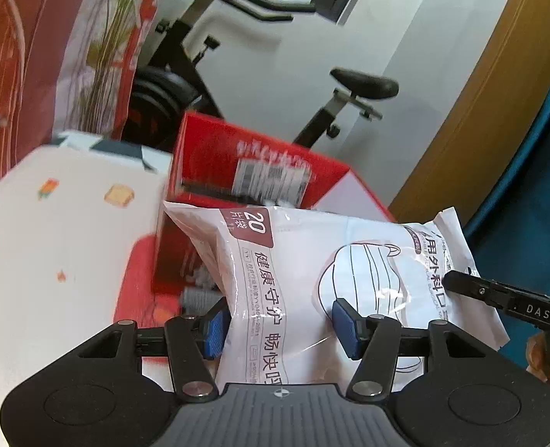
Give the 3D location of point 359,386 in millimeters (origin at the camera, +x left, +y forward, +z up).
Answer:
(-19, 57, -38)

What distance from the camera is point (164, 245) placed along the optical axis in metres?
0.24

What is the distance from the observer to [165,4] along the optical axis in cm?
80.4

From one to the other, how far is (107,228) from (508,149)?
1081 mm

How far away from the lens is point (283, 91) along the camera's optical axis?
1123 millimetres

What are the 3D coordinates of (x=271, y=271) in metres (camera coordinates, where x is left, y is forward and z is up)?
(0.002, 0.135, -0.023)

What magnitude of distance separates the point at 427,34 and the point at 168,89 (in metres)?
0.99

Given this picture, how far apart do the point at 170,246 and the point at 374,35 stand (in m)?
1.23

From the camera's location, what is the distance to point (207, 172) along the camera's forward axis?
1.453ft

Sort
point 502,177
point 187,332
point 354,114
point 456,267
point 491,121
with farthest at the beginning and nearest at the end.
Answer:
1. point 354,114
2. point 502,177
3. point 491,121
4. point 456,267
5. point 187,332

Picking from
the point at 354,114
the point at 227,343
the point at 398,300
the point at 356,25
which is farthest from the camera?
the point at 354,114

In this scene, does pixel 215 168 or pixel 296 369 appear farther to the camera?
pixel 215 168

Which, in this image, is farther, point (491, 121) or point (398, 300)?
point (491, 121)

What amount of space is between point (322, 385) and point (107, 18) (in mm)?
646

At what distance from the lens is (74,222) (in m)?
0.30

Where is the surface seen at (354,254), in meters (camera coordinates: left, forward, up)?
(-0.049, 0.171, -0.019)

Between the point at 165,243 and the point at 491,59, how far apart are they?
35.55 inches

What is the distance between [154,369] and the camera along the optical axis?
0.22 meters

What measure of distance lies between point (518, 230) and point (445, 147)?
39.1 centimetres

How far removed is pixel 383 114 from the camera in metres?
1.04

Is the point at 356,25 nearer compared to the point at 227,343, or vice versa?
the point at 227,343

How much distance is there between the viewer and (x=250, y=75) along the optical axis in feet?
3.50

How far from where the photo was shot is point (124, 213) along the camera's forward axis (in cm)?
35.1
